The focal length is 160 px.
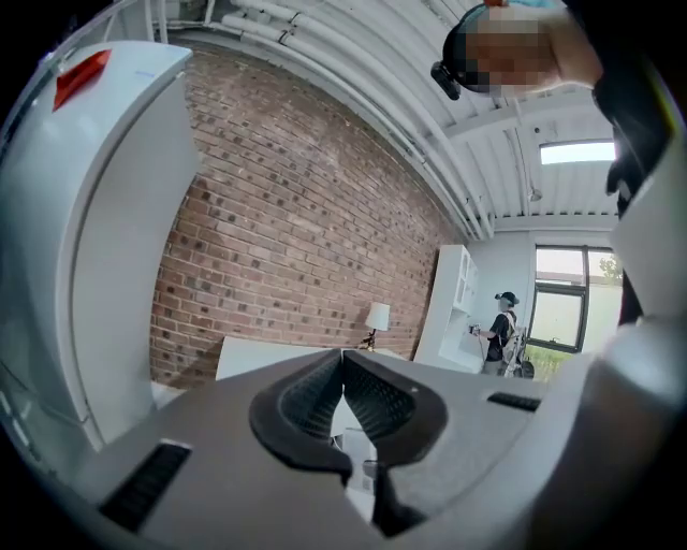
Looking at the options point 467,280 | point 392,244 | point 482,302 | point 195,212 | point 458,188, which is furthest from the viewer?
point 482,302

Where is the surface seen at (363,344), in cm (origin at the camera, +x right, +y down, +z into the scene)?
(16.3, 55.4, 117.7)

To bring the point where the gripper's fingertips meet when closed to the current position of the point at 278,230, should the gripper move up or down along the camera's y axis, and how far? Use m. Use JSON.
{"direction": "up", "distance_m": 0.275}

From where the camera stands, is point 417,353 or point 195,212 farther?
point 417,353

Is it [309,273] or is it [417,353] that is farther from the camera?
[417,353]

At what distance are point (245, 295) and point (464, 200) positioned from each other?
2.333 m

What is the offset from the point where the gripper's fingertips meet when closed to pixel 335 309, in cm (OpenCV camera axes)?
(-5.2, 19.4, 93.5)

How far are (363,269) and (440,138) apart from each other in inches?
49.36

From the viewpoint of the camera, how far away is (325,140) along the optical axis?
898mm

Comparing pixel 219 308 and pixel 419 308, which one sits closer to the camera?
pixel 219 308

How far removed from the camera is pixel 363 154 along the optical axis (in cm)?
107.5

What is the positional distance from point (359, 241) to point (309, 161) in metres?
0.605

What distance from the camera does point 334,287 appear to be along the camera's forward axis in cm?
102.7

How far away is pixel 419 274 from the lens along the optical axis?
1.573 meters

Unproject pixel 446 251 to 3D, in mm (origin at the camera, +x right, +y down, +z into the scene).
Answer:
(1151, -227, 1610)

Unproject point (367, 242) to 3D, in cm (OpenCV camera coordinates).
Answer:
(18.5, -21.9, 115.3)

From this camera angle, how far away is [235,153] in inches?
24.89

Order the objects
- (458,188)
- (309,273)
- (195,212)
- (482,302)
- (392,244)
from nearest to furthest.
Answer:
1. (195,212)
2. (309,273)
3. (392,244)
4. (458,188)
5. (482,302)

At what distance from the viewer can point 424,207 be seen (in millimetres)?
1569

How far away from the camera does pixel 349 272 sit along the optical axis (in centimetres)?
108.3

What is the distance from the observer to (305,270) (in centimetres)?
91.1

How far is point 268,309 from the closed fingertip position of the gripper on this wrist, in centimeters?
81.8

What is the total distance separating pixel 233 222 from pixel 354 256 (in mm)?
752

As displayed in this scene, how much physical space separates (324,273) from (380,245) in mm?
522

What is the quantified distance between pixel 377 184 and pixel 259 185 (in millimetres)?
868

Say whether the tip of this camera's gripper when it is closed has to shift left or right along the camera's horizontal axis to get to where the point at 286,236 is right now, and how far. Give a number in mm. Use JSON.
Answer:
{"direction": "left", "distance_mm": 310}

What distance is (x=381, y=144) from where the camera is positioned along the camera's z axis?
1178 mm
